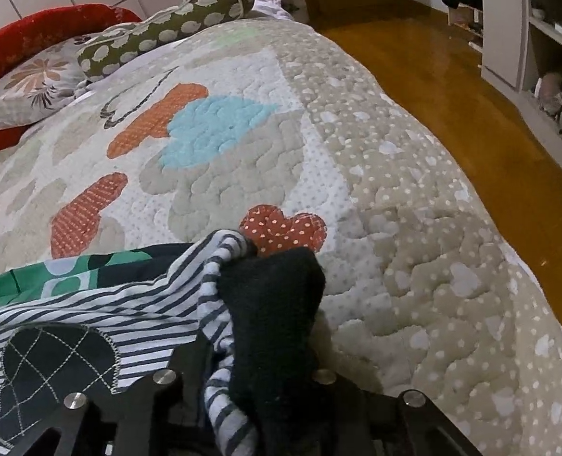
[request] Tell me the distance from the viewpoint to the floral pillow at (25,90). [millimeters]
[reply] Roughly 442 mm.
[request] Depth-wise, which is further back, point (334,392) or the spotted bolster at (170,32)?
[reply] The spotted bolster at (170,32).
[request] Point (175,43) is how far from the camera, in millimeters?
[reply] Roughly 460 mm.
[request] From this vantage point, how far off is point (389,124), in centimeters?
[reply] Roughly 18.7 cm.
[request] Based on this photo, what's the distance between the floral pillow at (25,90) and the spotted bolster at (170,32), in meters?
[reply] Roughly 0.380 m.
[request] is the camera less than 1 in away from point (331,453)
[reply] No.
